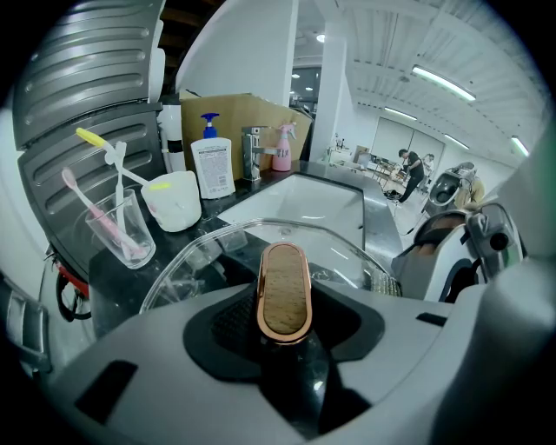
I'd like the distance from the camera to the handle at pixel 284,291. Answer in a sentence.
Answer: It's about 3.8 in away.
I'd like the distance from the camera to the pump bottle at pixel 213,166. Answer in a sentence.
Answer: It's about 10.8 in away.
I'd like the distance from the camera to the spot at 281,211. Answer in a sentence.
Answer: It's about 12.6 in away.
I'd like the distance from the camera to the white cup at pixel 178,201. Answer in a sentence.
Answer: It's about 7.3 in away.
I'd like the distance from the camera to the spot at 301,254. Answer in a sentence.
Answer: It's about 4.6 in away.
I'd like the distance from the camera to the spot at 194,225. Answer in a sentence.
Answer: It's about 9.1 in away.
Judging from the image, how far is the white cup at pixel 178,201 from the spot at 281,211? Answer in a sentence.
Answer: My estimate is 8.6 in.
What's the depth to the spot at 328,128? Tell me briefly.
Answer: About 52.7 in.
